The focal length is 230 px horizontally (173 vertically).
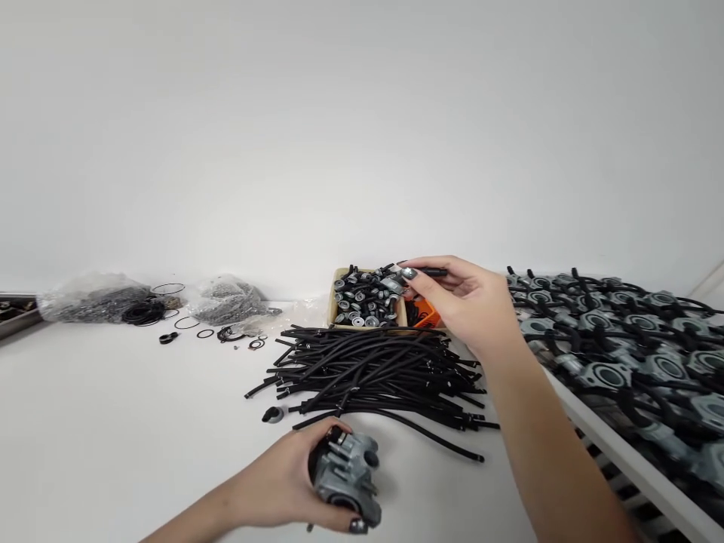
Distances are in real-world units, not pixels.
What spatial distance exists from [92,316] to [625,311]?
3.469 feet

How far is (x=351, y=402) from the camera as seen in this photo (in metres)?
0.341

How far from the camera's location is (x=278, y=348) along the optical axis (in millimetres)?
454

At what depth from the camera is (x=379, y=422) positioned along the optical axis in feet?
1.054

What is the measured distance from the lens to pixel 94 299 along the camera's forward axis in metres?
0.520

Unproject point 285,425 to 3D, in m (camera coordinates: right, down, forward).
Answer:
(-0.102, 0.273, 0.310)

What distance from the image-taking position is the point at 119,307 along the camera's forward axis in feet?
1.691

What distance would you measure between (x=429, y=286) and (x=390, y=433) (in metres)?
0.291

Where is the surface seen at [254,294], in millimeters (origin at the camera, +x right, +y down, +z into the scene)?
(-270, 78, 571)

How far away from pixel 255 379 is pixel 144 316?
37.3 cm

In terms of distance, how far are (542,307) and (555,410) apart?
271 millimetres

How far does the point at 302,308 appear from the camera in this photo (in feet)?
1.706

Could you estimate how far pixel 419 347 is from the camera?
0.375 metres

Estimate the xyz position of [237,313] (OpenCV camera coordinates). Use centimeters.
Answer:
(-28.0, 12.4, 51.1)

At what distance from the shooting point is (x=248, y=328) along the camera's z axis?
0.502m

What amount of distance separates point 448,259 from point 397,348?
0.235 meters

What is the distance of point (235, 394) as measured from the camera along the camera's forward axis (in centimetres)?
34.4
